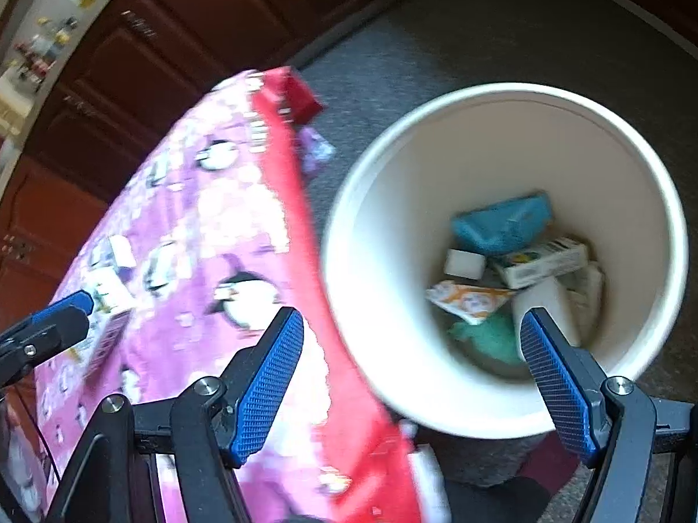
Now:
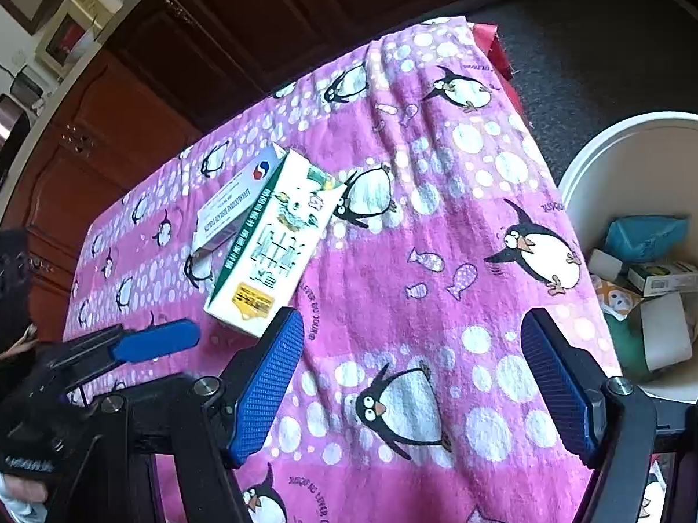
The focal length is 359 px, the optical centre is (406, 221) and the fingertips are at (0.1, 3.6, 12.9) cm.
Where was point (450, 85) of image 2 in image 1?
[208, 153]
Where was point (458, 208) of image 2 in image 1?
[199, 269]
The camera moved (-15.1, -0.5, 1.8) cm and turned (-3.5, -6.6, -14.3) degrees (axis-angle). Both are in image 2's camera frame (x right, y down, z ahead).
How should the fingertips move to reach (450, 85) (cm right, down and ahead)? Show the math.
Match in image 1: (208, 153)
Lens distortion: too large to triangulate
Depth by eye ≈ 26.7 cm
Right of the camera ≈ 3.5 cm
Down from the camera ≈ -10.7 cm
Offset = (right, down, depth) - fingertips = (3.5, -10.7, 26.7) - (0.1, 3.6, 12.9) = (3.4, -14.3, 13.8) cm
Between the fingers? no
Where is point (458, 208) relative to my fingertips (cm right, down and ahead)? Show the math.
Match in image 1: (199, 269)
Lens distortion: too large to triangulate
Depth by eye ≈ 21.3 cm
Right of the camera = (x - centre x) × depth / focal length = (458 - 406) × 21.3 / 359 = 3.1 cm
Down from the camera = (y - centre y) × depth / focal length = (208 - 221) × 21.3 / 359 = -0.8 cm
Offset = (right, down, depth) - fingertips = (3.1, -0.8, 21.3) - (0.1, 3.6, 12.9) = (3.0, -4.4, 8.4) cm
Between the fingers? no
